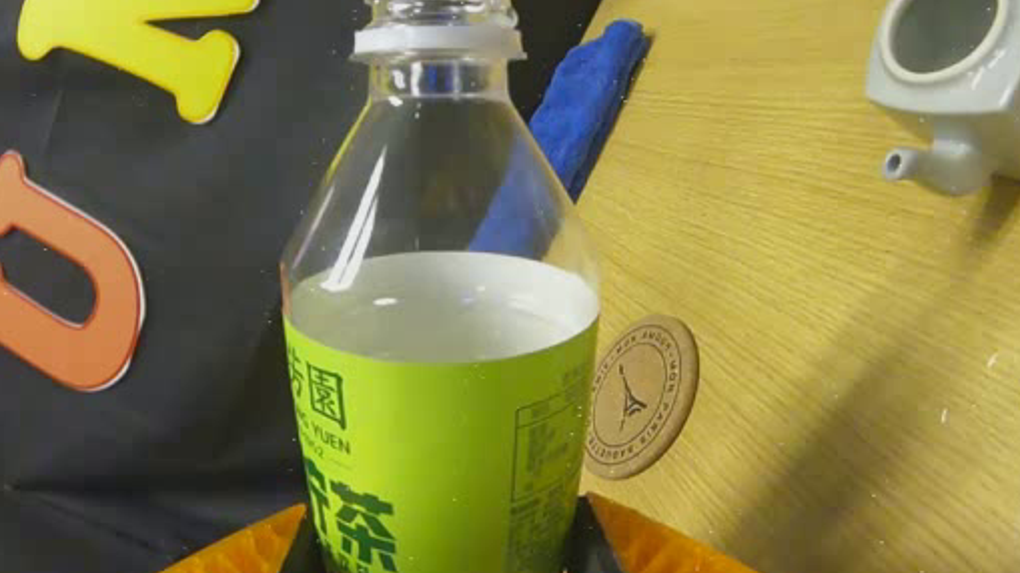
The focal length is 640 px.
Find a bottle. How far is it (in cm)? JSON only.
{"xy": [441, 267], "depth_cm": 9.9}
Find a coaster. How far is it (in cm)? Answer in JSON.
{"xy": [646, 367], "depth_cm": 27.6}
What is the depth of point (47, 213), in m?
0.652
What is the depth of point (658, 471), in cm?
23.6
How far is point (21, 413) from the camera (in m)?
0.716
